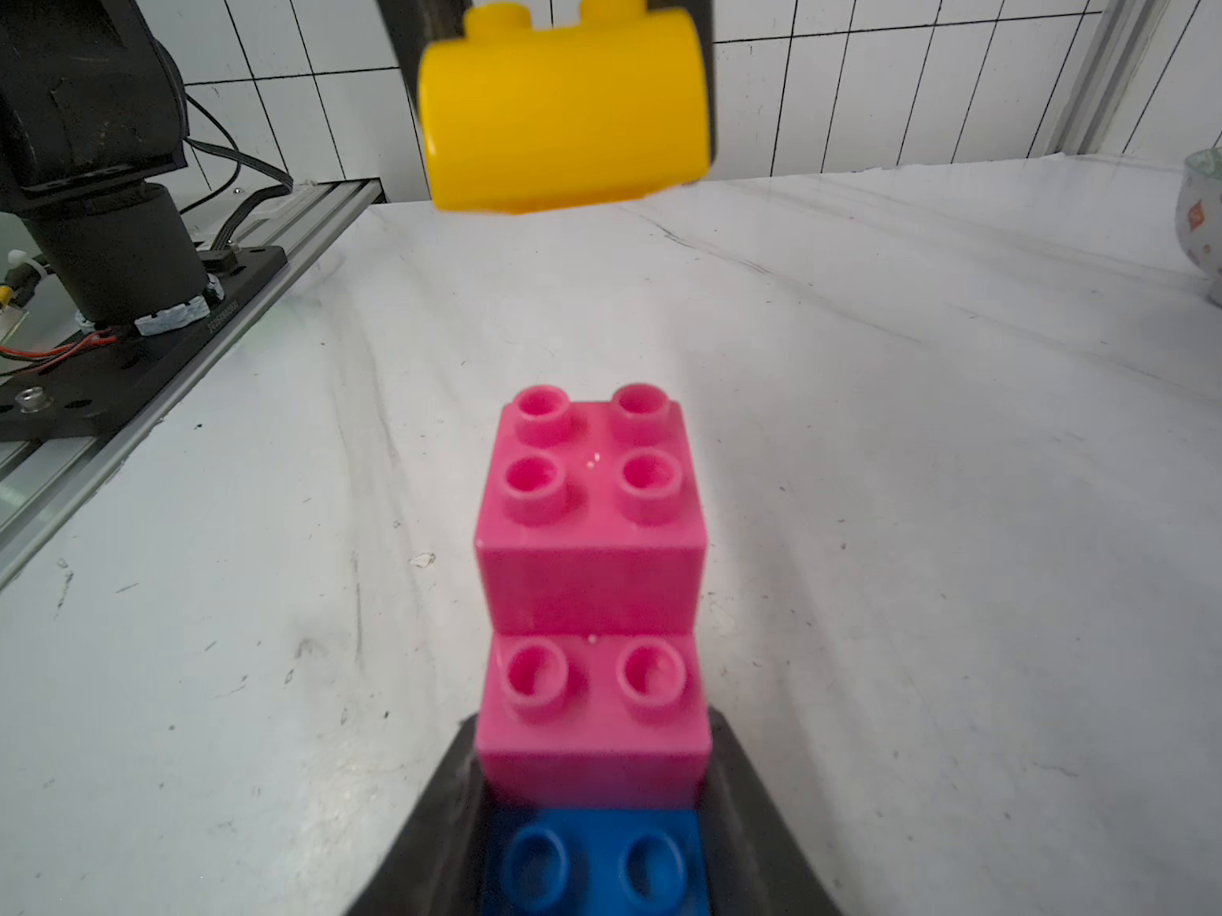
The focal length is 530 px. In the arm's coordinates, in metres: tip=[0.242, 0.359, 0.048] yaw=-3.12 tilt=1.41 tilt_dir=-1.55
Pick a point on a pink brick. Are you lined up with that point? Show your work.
Pink brick: at (592, 706)
Spot straight below the gripper: (593, 745)
Error right in the picture ≈ 0.000 m
Error up in the picture ≈ -0.009 m, ignoring height (the point only appears above the landing spot because of the viewpoint)
Picture right, in the arm's axes = (cos(yaw), sin(yaw)) = (cos(-3.12), sin(-3.12)) = (-1.000, -0.022)
Picture up, in the arm's axes = (-sin(yaw), cos(yaw)) = (0.022, -1.000)
Move = error right × picture right + error up × picture up = 0.000 × (-1.000, -0.022) + (-0.009) × (0.022, -1.000) = (0.000, 0.009) m
Target = tip + move = (0.242, 0.359) + (0.000, 0.009) = (0.242, 0.368) m
Distance to move = √(0.000² + 0.009²) = 0.009 m
Lined up (within 0.02 m)? 0.009 < 0.02, so yes
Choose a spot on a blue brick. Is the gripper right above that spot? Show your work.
Blue brick: at (592, 863)
Spot straight below the gripper: (593, 745)
Error right in the picture ≈ 0.001 m
Error up in the picture ≈ -0.020 m
Picture right, in the arm's axes = (cos(yaw), sin(yaw)) = (cos(-3.12), sin(-3.12)) = (-1.000, -0.022)
Picture up, in the arm's axes = (-sin(yaw), cos(yaw)) = (0.022, -1.000)
Move = error right × picture right + error up × picture up = 0.001 × (-1.000, -0.022) + (-0.020) × (0.022, -1.000) = (-0.001, 0.020) m
Target = tip + move = (0.242, 0.359) + (-0.001, 0.020) = (0.241, 0.379) m
Distance to move = √((-0.001)² + 0.020²) = 0.02002 m
Lined up (within 0.02 m)? 0.02002 ≥ 0.02, so no
